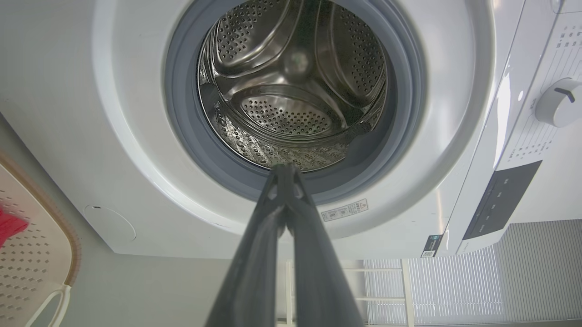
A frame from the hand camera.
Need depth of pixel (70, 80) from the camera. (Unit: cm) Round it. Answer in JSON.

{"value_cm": 29}

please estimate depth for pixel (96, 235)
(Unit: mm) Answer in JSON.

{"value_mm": 503}

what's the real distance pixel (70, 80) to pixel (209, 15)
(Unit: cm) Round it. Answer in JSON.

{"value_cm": 21}

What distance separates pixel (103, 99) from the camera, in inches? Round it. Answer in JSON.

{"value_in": 12}

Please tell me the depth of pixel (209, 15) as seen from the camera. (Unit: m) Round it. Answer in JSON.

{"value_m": 0.25}

